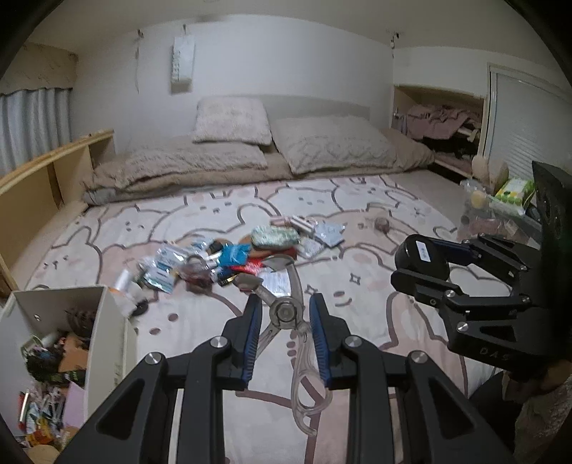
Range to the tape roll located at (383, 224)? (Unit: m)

About 0.597 metres

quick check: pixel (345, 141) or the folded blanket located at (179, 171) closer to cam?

The folded blanket located at (179, 171)

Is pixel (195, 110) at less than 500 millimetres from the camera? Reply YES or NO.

NO

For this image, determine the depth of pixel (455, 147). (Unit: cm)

About 105.4 centimetres

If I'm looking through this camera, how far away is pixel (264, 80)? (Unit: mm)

About 1027 millimetres

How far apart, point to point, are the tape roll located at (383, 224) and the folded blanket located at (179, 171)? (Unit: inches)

About 30.6 inches

